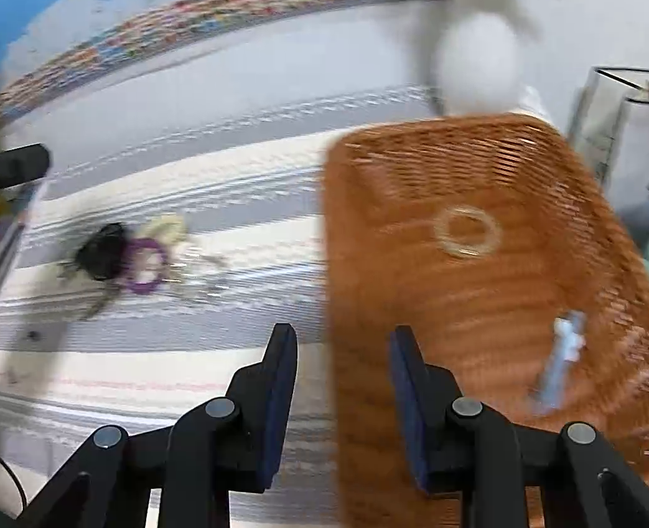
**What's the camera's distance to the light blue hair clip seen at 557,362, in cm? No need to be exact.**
20 cm.

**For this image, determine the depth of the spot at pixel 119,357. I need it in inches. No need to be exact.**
11 in.

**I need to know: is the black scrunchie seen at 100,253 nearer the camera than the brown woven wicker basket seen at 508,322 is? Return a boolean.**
False

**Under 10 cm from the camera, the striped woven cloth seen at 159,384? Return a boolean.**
False

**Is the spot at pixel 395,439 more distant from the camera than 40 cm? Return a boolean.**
False

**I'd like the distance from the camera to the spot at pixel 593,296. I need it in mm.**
203 mm.

